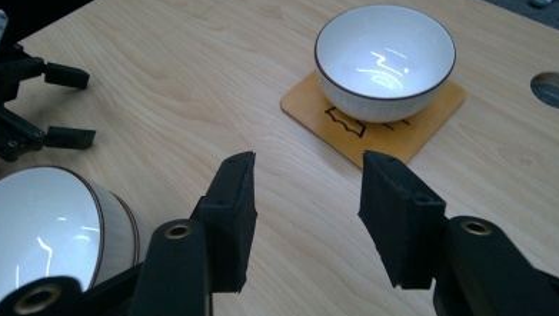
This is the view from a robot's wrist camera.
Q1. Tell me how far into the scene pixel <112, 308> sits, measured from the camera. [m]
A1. 0.062 meters

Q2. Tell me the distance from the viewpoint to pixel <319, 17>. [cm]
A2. 39.0 centimeters

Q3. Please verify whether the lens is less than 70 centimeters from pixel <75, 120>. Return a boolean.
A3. true

